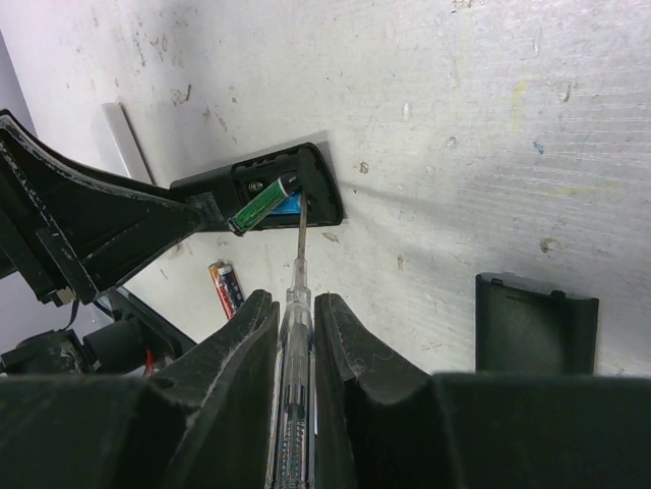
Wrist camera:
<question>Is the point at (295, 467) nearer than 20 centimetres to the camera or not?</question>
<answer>yes</answer>
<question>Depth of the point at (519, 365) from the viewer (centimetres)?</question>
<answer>15.9 centimetres</answer>
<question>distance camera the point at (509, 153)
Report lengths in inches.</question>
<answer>5.6 inches</answer>
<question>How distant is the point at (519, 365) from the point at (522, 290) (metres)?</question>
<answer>0.029 metres</answer>
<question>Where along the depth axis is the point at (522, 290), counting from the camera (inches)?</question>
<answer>5.9 inches</answer>
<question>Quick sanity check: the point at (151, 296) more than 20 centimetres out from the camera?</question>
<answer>yes</answer>
